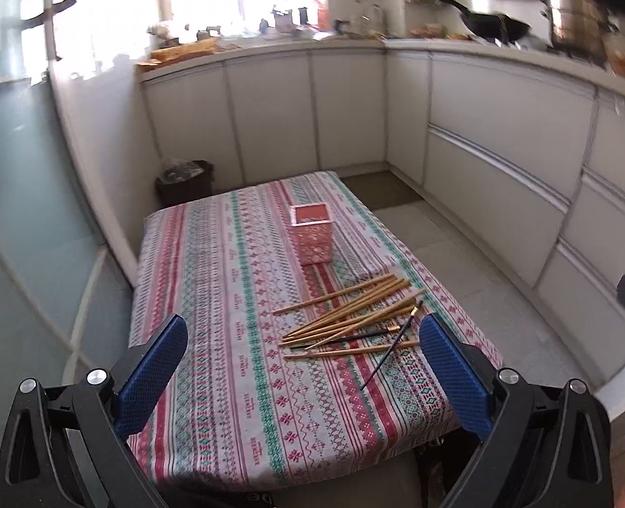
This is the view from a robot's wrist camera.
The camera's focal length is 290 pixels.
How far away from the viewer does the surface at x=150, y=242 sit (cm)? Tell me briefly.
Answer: In camera coordinates, the surface at x=150, y=242 has a depth of 71.2 cm.
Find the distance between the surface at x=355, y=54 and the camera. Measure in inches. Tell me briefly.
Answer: In this image, the depth of the surface at x=355, y=54 is roughly 44.7 in.
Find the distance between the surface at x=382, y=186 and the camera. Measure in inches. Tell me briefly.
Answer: The distance between the lens and the surface at x=382, y=186 is 57.9 in.
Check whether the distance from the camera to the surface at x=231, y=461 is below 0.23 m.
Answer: No.
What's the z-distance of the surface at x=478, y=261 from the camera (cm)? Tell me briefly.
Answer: From the lens, the surface at x=478, y=261 is about 98.9 cm away.
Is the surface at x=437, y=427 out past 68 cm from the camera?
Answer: No.
